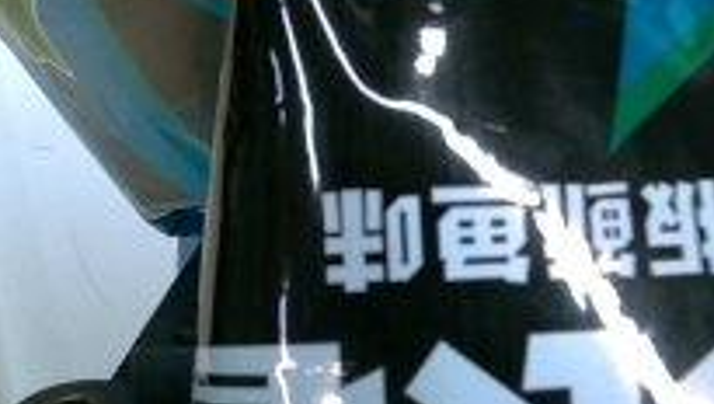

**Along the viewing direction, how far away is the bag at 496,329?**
6.0 centimeters

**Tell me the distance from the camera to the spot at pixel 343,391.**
6.1 centimeters

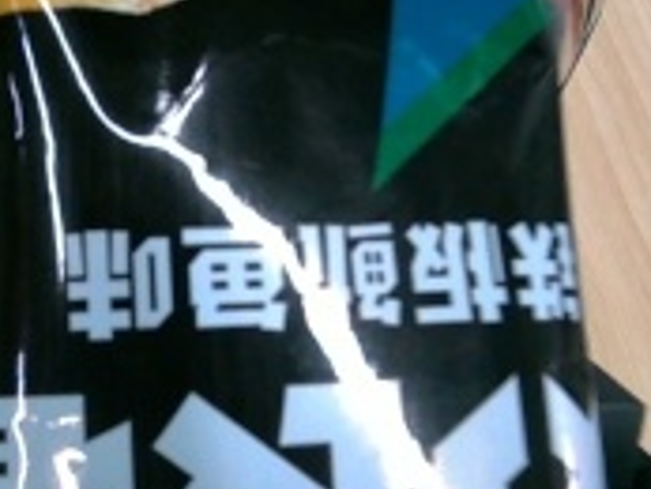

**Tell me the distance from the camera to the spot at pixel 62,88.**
6.1 centimeters

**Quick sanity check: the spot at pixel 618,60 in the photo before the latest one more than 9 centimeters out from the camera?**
no

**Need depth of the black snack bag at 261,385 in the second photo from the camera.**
6.1 centimeters

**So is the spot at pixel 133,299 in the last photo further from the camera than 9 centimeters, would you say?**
no

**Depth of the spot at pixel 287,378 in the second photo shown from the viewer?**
6.1 centimeters

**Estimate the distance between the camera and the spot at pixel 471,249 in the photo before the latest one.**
6.1 centimeters

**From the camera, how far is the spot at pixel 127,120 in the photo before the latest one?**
10.6 centimeters

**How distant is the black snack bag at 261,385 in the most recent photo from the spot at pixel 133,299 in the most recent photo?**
1.1 centimeters

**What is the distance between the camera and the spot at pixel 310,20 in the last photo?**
6.6 centimeters

